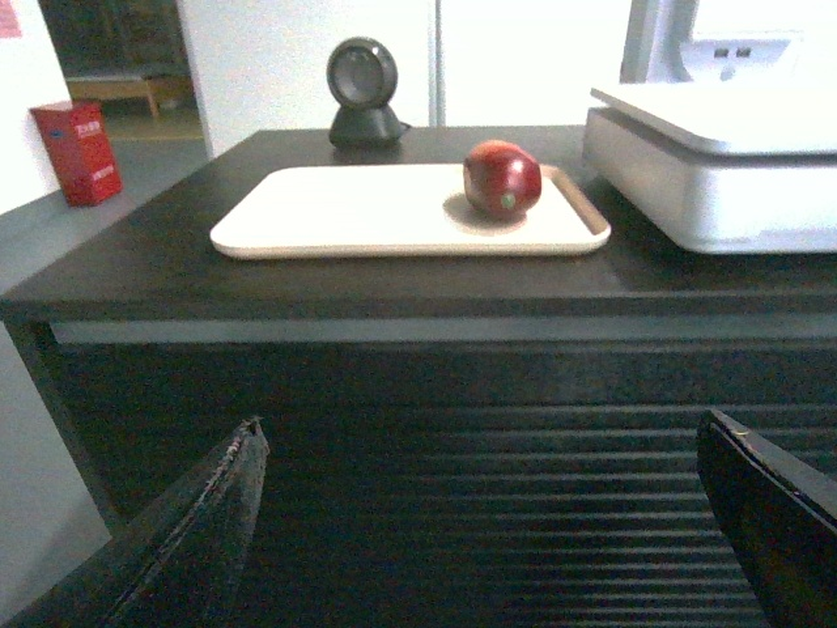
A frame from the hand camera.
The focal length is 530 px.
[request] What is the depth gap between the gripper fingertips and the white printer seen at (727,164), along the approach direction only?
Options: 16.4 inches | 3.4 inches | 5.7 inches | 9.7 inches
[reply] 9.7 inches
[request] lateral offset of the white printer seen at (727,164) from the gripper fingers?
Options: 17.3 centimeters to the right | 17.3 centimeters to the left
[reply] 17.3 centimeters to the right
